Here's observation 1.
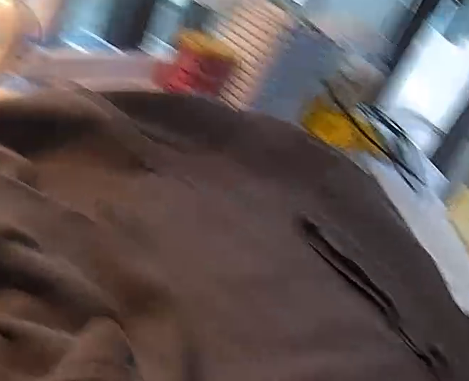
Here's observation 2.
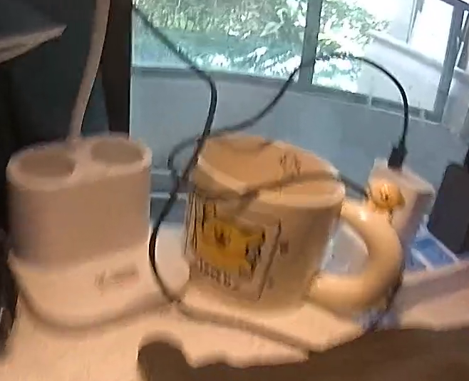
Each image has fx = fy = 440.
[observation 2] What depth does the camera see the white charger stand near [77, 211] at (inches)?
9 inches
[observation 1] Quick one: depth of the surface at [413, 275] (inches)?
13 inches
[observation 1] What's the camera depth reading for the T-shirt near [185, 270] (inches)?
8 inches
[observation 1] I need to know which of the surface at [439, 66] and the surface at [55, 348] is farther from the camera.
The surface at [439, 66]
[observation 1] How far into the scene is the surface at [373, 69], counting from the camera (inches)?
18 inches
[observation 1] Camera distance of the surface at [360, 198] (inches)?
14 inches
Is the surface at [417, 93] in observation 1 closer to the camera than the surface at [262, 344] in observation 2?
No
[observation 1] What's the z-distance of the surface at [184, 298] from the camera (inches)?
7 inches
